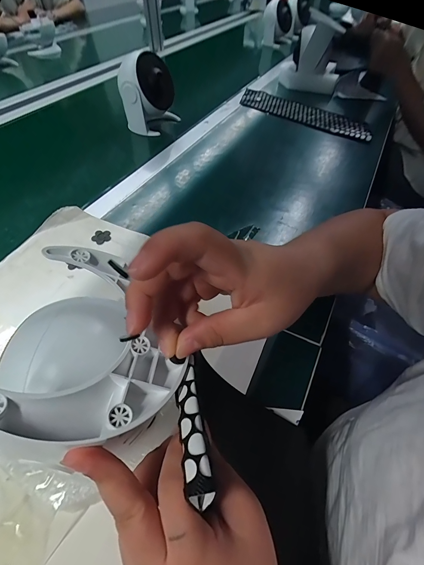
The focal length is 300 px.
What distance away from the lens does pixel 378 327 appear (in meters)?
0.527

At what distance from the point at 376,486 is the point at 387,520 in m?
0.020

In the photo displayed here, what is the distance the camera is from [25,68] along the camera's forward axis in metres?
1.422

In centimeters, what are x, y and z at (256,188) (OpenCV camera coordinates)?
(7.4, -15.7, 49.2)

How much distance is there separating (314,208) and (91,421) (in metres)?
0.431

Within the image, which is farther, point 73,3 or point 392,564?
point 73,3

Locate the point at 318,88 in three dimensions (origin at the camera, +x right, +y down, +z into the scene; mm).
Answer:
(283, -514, 781)

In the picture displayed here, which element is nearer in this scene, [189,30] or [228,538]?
[228,538]

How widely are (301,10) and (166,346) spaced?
5.279ft

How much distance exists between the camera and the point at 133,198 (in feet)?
1.581

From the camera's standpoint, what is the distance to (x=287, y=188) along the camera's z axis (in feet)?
1.648

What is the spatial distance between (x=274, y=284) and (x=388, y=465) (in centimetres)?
16.5

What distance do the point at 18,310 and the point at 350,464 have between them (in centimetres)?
36.6

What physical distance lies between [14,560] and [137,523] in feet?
0.460

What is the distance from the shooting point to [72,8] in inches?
60.09

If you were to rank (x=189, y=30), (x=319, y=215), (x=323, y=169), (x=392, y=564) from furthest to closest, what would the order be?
1. (x=189, y=30)
2. (x=323, y=169)
3. (x=319, y=215)
4. (x=392, y=564)

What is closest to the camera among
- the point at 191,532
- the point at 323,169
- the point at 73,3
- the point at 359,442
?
the point at 191,532

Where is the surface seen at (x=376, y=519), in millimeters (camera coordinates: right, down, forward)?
(111, 161, 200)

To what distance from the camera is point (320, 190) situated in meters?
0.495

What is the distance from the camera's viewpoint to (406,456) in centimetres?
20.4

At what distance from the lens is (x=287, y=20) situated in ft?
3.956

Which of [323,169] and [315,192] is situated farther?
[323,169]

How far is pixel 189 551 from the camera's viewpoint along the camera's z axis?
0.444 feet
